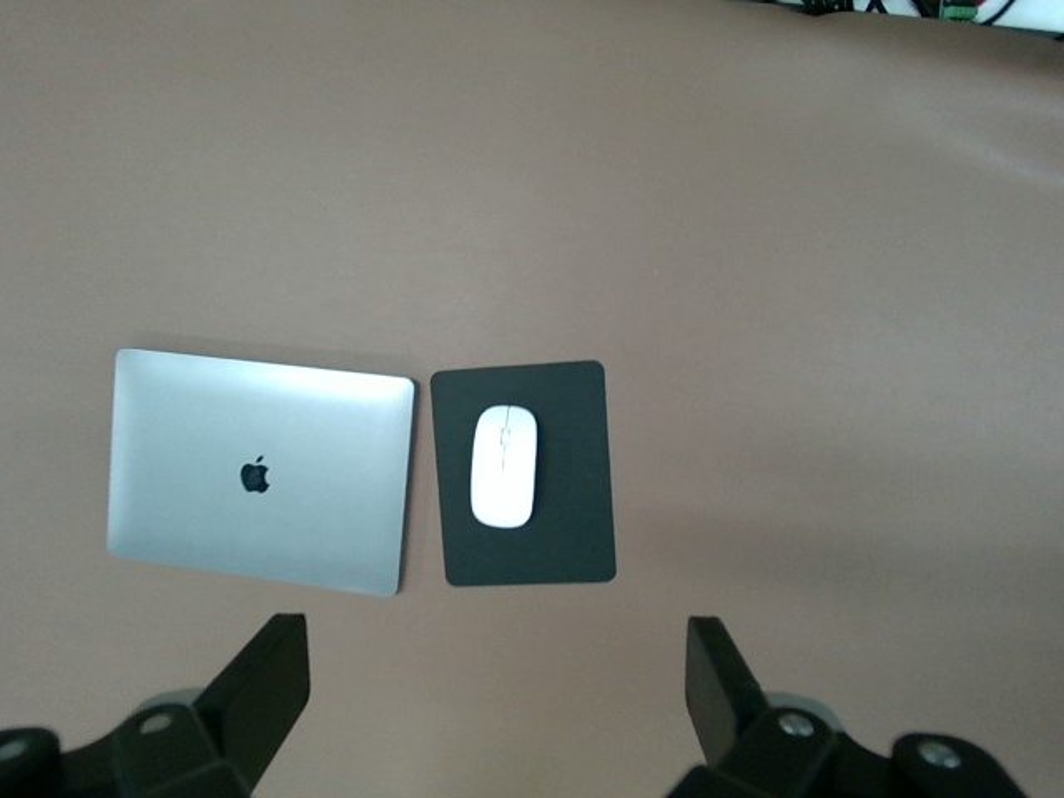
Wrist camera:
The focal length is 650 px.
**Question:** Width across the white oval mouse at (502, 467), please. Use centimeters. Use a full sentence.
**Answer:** The real width of the white oval mouse at (502, 467) is roughly 5.9 centimeters.

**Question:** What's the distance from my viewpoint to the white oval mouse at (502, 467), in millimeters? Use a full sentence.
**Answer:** The white oval mouse at (502, 467) is at a depth of 590 millimeters.

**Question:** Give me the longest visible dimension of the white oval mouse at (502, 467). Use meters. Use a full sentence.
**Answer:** The longest measurement of the white oval mouse at (502, 467) is around 0.113 meters.

